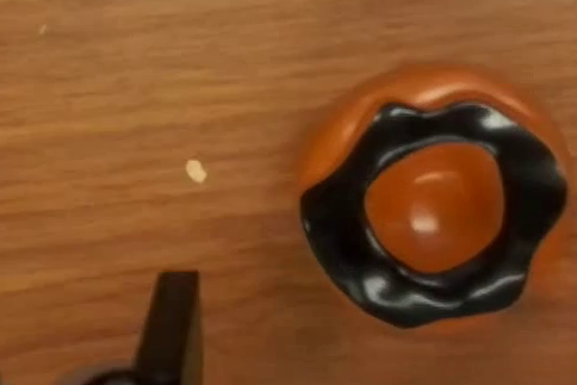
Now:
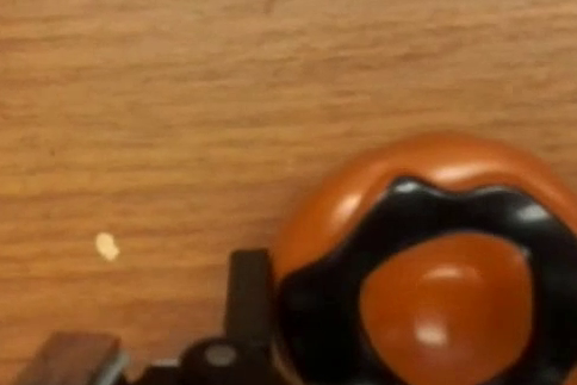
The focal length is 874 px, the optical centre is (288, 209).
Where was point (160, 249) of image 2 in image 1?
[242, 170]
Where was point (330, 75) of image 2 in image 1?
[384, 10]
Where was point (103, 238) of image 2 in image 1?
[192, 164]
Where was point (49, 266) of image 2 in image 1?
[146, 191]
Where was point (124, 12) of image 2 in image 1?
out of view
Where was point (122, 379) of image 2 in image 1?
on the gripper
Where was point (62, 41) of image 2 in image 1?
out of view
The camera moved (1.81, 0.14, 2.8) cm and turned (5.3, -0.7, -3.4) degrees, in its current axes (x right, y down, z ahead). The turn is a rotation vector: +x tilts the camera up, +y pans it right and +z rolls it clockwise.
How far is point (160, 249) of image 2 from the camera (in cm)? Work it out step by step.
In image 1: (242, 170)
Lens distortion: small
Corrected for the turn = (242, 170) rotated by (-5.3, 0.7, 3.4) degrees = (253, 249)
Parallax in x = 253 - 160 = 93 px
Pixels from centre = 253 - 288 = -35 px
Depth = (focal length * move right - pixels from centre * move ahead) / parallax = (874 * 1.81 - (-35) * 2.8) / 93 = (1581.94 - (-98)) / 93 = 1679.94 / 93 = 18.1 cm
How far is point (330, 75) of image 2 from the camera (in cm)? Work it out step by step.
In image 1: (384, 10)
Lens distortion: small
Corrected for the turn = (384, 10) rotated by (-5.3, 0.7, 3.4) degrees = (402, 99)
Parallax in x = 402 - 330 = 72 px
Pixels from centre = 402 - 288 = 114 px
Depth = (focal length * move right - pixels from centre * move ahead) / parallax = (874 * 1.81 - 114 * 2.8) / 72 = (1581.94 - 319.2) / 72 = 1262.74 / 72 = 17.5 cm
